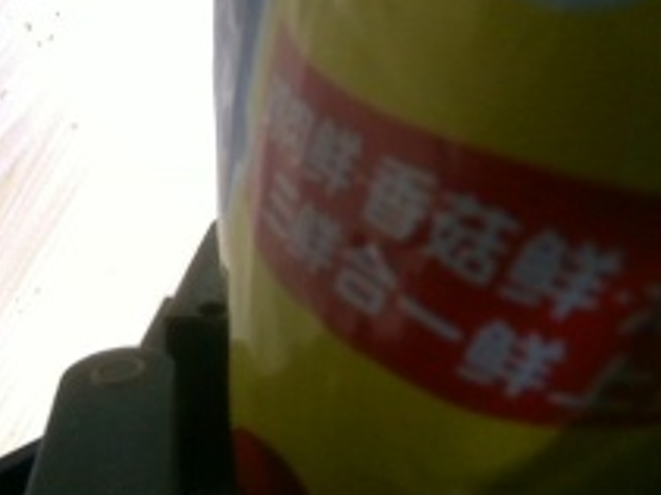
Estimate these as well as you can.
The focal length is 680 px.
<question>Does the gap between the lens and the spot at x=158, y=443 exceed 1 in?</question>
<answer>Yes</answer>
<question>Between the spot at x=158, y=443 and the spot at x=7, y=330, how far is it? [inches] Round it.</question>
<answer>12 in</answer>
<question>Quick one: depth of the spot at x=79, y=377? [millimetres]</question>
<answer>77 mm</answer>
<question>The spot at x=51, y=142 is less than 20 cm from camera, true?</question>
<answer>No</answer>
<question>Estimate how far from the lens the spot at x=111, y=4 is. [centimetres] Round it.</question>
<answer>26 cm</answer>
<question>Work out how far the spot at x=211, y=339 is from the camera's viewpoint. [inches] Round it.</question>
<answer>3 in</answer>
